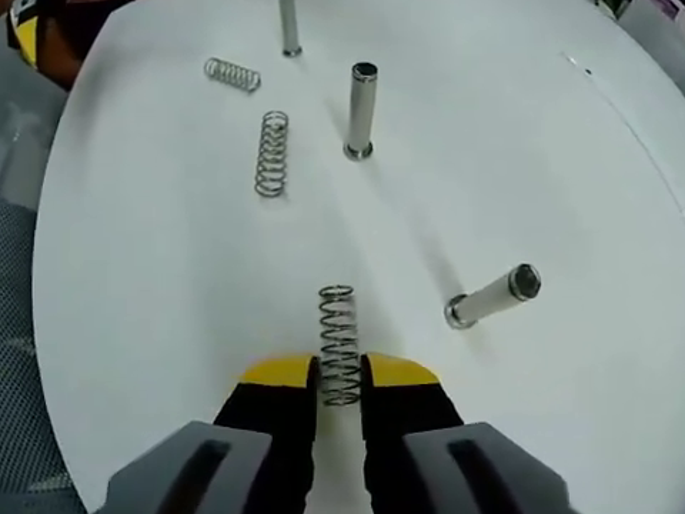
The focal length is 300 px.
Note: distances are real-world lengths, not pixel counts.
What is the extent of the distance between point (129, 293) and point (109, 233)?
0.146 ft

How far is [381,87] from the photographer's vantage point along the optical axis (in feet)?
0.612

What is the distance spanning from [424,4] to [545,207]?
272 millimetres

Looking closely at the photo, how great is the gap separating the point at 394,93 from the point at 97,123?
24.8 centimetres

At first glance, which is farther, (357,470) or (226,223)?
(226,223)

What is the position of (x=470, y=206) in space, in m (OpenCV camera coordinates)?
(0.070, -0.026, 0.155)

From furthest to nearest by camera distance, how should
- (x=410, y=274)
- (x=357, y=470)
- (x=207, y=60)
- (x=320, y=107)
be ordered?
(x=207, y=60) → (x=320, y=107) → (x=410, y=274) → (x=357, y=470)

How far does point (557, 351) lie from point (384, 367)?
0.103 metres

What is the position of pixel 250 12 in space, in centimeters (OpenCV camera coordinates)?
(-9.7, -25.9, 23.5)

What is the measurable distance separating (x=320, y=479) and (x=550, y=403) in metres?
0.118

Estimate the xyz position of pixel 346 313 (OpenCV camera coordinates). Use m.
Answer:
(0.002, 0.025, 0.135)

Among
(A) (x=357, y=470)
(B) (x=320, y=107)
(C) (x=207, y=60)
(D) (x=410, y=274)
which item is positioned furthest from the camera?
(C) (x=207, y=60)

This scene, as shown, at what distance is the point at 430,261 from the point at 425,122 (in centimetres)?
9.5

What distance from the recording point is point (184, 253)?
0.142 metres

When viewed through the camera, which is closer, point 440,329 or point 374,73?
point 374,73

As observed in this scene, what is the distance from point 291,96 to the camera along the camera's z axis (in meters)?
0.182

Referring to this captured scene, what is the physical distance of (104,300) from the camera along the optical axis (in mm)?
130

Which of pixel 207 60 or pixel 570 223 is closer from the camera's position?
pixel 570 223

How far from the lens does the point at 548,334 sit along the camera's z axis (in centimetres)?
13.0

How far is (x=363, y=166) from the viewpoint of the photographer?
0.162 meters

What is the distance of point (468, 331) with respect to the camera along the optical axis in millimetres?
132

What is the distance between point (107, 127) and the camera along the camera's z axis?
6.90 inches

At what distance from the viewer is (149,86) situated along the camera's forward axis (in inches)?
7.54
